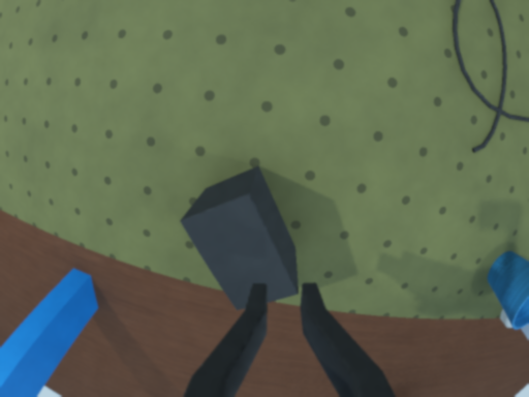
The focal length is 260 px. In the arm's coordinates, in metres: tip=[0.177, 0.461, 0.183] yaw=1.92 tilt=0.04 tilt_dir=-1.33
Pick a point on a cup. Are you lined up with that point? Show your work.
Cup: at (511, 286)
Where the gripper would land: (283, 211)
Offset right in the image ≈ 0.270 m
Offset up in the image ≈ -0.076 m
Image right, in the arm's axes = (cos(yaw), sin(yaw)) = (cos(1.92), sin(1.92)) = (-0.342, 0.940)
Image up, in the arm's axes = (-sin(yaw), cos(yaw)) = (-0.940, -0.342)
Move = offset right × image right + offset up × image up = 0.270 × (-0.342, 0.940) + (-0.076) × (-0.940, -0.342) = (-0.021, 0.280) m
Goal = tip + move = (0.177, 0.461) + (-0.021, 0.280) = (0.156, 0.741) m
Length of the move = √((-0.021)² + 0.280²) = 0.281 m
Lined up (within 0.02 m)? 0.281 ≥ 0.02, so no
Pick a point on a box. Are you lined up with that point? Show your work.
Box: at (243, 238)
Where the gripper would land: (283, 211)
Offset right in the image ≈ -0.026 m
Offset up in the image ≈ 0.011 m (measured in the arm's xy plane; from this camera angle, the point appears below the landing spot)
Image right, in the arm's axes = (cos(yaw), sin(yaw)) = (cos(1.92), sin(1.92)) = (-0.342, 0.940)
Image up, in the arm's axes = (-sin(yaw), cos(yaw)) = (-0.940, -0.342)
Move = offset right × image right + offset up × image up = -0.026 × (-0.342, 0.940) + 0.011 × (-0.940, -0.342) = (-0.001, -0.028) m
Goal = tip + move = (0.177, 0.461) + (-0.001, -0.028) = (0.176, 0.433) m
Length of the move = √((-0.001)² + (-0.028)²) = 0.028 m
Lined up (within 0.02 m)? 0.028 ≥ 0.02, so no
